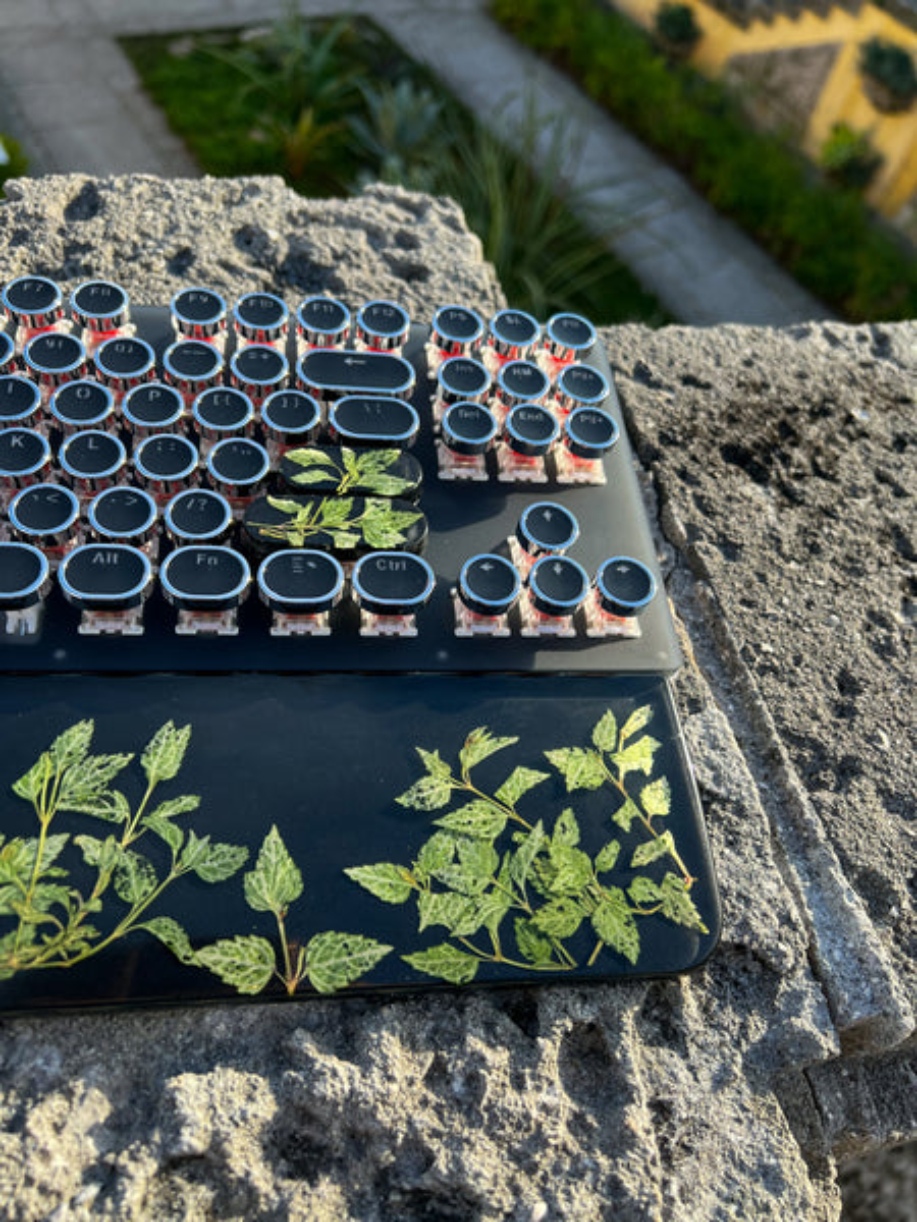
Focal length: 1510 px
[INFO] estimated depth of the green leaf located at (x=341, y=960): 38 cm
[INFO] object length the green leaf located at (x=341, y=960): 2 cm
